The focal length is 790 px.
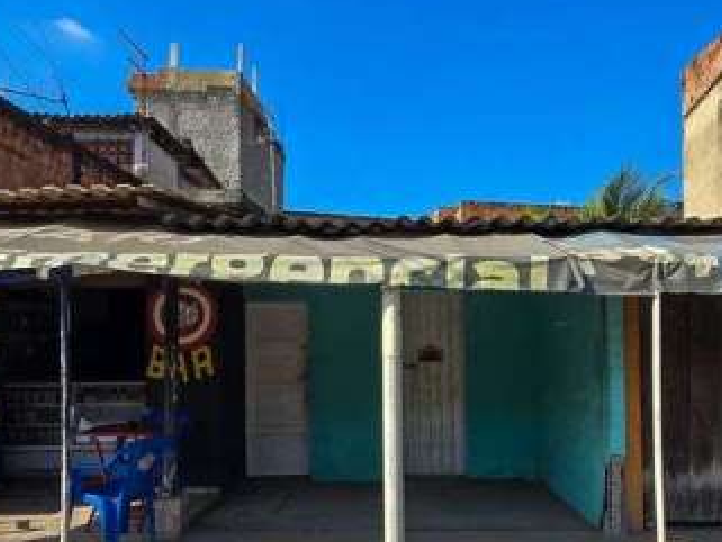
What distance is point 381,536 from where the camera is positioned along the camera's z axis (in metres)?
6.71

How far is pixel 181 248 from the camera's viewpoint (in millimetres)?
5372

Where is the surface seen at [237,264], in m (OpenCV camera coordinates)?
(-0.79, -0.03, 5.12)

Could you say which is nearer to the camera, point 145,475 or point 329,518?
point 145,475

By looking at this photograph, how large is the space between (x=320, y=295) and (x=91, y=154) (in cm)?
646

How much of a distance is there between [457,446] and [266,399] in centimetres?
245

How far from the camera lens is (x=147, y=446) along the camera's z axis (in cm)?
633

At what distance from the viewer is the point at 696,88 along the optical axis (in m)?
13.6

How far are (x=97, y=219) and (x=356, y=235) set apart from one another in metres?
2.24

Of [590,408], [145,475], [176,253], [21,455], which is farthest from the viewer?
[21,455]

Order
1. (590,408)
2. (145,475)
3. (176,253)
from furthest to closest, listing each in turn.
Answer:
(590,408) > (145,475) > (176,253)

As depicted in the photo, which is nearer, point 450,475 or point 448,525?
point 448,525

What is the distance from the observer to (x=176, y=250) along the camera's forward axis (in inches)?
208

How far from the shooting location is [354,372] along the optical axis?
9.75 metres

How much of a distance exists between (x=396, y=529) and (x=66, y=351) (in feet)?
8.50

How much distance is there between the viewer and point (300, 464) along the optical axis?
9.69 meters

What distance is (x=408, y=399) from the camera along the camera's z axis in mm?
9700

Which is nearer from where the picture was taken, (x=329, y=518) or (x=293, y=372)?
(x=329, y=518)

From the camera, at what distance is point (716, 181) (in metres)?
12.4

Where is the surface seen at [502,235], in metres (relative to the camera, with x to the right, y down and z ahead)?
(1.15, -0.28, 6.37)

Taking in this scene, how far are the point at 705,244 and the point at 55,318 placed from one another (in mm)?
6957

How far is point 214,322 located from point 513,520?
136 inches

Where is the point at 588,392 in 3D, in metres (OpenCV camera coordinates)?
(2.19, 1.18, 7.44)
